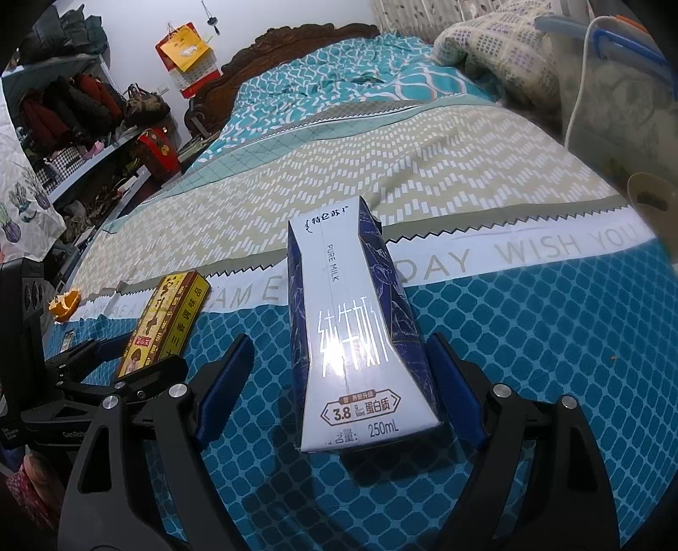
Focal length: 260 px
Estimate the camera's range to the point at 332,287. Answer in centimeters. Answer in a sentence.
The camera sees the point at 332,287 at a depth of 10.6 cm.
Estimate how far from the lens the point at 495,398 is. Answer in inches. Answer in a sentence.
The distance between the lens and the point at 495,398 is 2.4 in.
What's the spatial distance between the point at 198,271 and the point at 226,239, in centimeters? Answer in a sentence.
Taking depth into account, the point at 198,271 and the point at 226,239 are 4.8 cm apart.
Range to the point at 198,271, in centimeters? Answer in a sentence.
Relative to the camera, the point at 198,271 sits at a depth of 24.1 cm.
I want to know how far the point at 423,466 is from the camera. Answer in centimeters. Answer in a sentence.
Along the camera's viewing axis, the point at 423,466 is 8.5 cm out.
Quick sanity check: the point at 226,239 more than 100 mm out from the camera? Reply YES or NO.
YES
